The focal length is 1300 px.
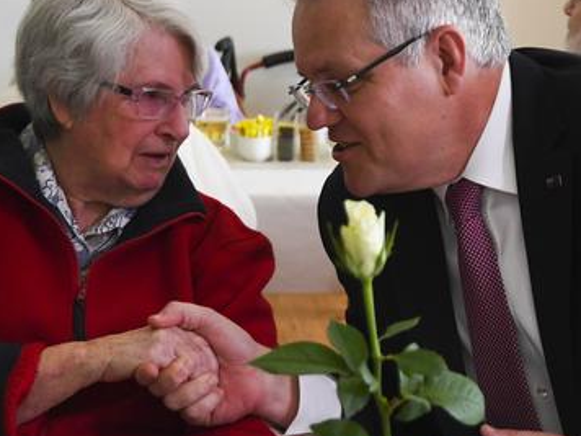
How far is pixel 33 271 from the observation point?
1.76 meters

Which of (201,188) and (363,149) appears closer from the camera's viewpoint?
(363,149)

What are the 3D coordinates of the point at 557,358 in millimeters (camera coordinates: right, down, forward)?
(340, 179, 1651)

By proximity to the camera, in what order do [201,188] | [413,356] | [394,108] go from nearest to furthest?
[413,356] → [394,108] → [201,188]

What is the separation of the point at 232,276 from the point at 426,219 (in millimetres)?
277

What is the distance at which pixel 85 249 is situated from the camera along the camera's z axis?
1821mm

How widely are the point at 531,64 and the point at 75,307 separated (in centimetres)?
70

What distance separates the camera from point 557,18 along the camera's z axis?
5920mm

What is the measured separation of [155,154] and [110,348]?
0.33 m

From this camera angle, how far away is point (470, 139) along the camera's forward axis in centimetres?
171

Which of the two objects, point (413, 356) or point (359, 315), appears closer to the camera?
point (413, 356)

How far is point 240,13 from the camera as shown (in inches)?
229

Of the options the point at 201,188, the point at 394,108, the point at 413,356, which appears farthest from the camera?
the point at 201,188

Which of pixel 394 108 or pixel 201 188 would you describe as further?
pixel 201 188

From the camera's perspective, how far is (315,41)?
1651 millimetres

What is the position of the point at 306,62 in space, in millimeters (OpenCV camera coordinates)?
(20, -196, 1662)

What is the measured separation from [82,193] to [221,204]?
0.20 m

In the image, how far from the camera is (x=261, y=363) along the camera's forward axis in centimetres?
87

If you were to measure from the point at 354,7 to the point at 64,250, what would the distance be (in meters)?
0.51

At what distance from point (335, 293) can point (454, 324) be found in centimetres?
160

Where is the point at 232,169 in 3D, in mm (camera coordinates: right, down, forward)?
(-154, -130, 3478)

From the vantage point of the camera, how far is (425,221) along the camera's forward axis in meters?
1.76

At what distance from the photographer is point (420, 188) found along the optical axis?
1.74 meters
